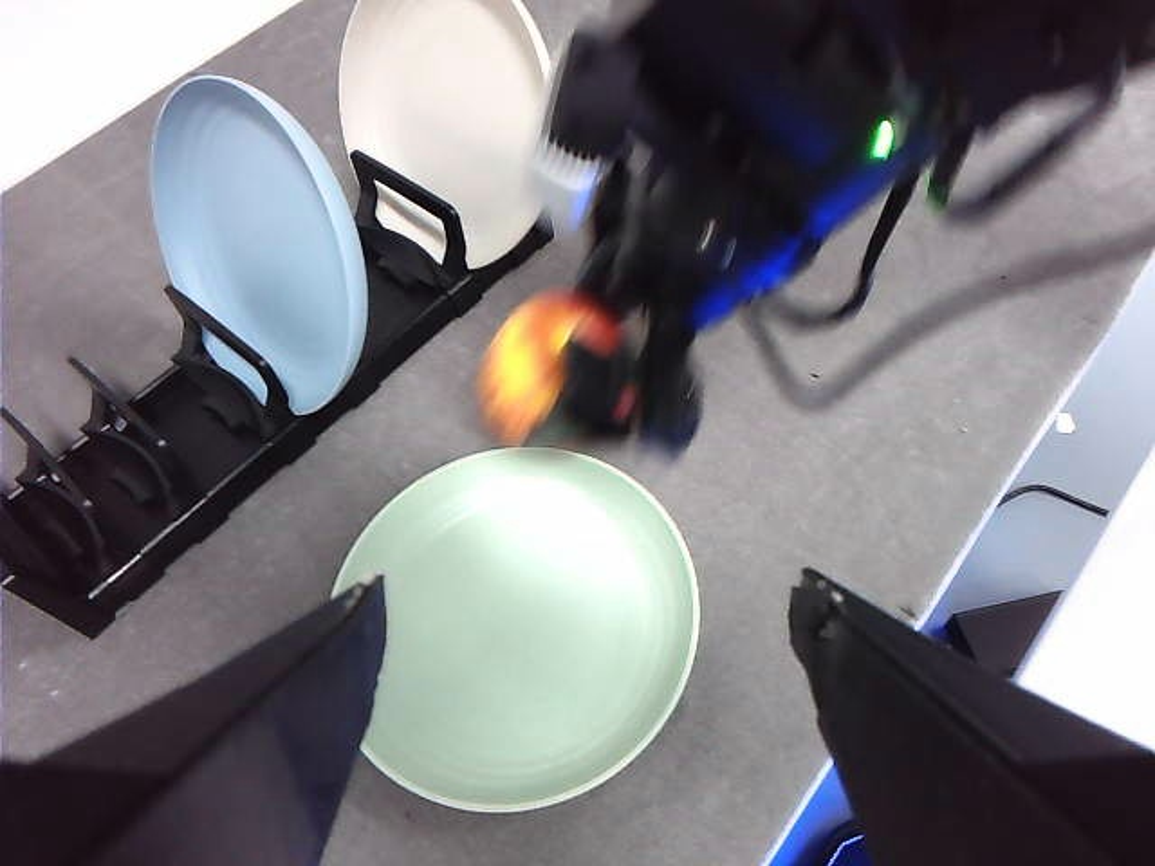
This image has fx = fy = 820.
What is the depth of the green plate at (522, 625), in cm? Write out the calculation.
True span: about 19.9 cm
Opposite edges: (489, 450), (555, 803)
Span in pixels = sqrt((555 - 489)^2 + (803 - 450)^2) = 359 px
Depth = focal length * true span / span in pixels = 820 * 19.9 / 359 = 45.5 cm
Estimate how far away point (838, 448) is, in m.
0.51
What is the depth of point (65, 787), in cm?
6.4
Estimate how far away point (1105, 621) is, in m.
0.43
